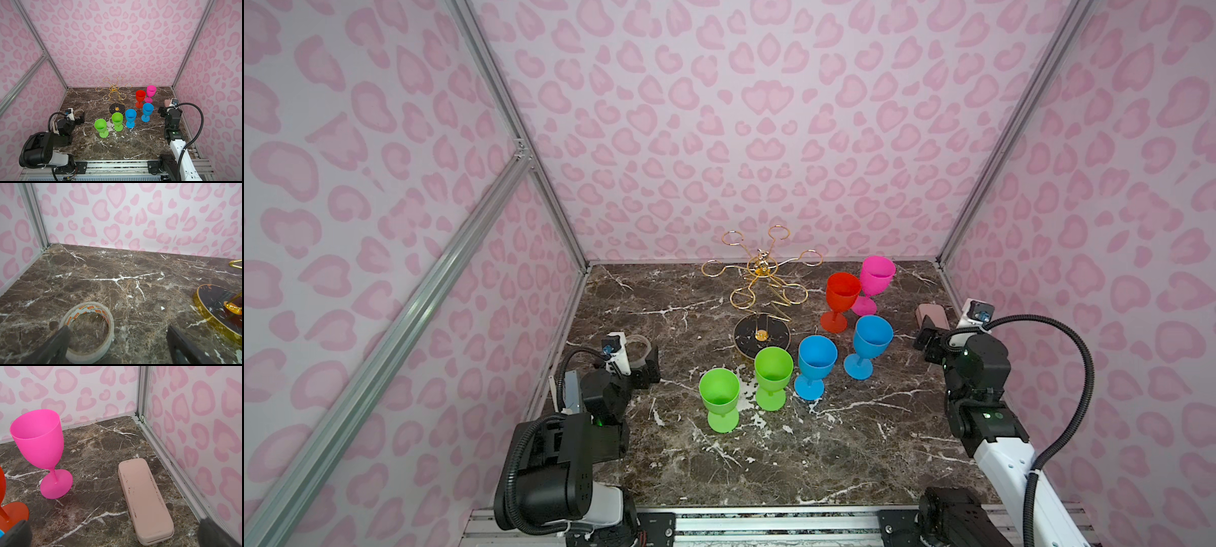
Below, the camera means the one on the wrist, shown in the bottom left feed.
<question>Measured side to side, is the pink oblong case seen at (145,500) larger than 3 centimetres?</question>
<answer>yes</answer>
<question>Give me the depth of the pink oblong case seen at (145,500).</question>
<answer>13.2 inches</answer>
